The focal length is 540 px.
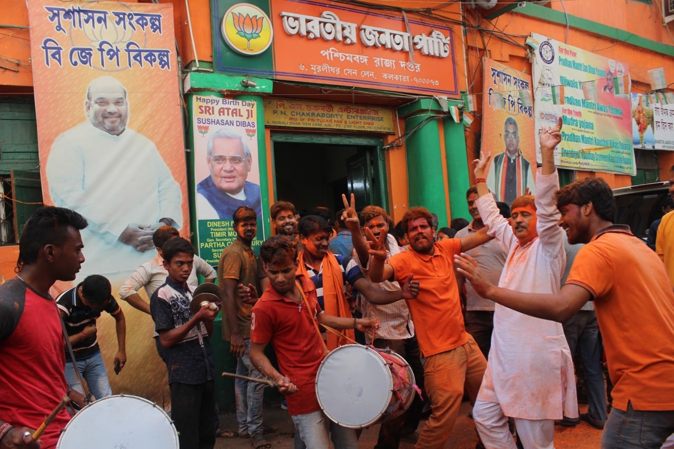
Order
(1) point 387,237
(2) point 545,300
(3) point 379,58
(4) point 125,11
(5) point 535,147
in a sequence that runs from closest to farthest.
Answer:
(2) point 545,300 → (1) point 387,237 → (4) point 125,11 → (3) point 379,58 → (5) point 535,147

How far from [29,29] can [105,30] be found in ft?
2.37

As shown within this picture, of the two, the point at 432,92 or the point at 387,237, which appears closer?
the point at 387,237

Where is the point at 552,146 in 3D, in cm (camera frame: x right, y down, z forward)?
(126, -46, 314)

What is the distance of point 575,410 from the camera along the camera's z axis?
11.3 ft

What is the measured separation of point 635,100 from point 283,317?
38.3 feet

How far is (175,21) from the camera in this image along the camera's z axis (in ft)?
21.2

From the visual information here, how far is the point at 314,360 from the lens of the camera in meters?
3.42

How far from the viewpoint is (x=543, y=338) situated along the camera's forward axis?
3.38 meters

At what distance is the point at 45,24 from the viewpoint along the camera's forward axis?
5457 millimetres

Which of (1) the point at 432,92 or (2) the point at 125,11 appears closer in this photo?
(2) the point at 125,11

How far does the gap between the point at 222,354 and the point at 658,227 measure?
4.51 meters

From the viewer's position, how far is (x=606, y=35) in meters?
11.6

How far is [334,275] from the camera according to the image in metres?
4.34

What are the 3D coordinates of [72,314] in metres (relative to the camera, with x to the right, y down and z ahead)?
(-2.11, 0.72, 4.29)

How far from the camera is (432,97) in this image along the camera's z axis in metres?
8.23

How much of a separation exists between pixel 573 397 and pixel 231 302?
2883 mm

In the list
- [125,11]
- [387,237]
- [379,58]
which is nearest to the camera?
[387,237]

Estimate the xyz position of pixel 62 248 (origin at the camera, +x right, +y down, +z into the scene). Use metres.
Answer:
(-1.27, 0.11, 2.48)

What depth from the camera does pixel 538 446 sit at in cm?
334

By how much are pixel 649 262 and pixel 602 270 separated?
0.25 m

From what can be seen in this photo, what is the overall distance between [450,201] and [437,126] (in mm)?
1185

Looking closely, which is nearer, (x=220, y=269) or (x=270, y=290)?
(x=270, y=290)
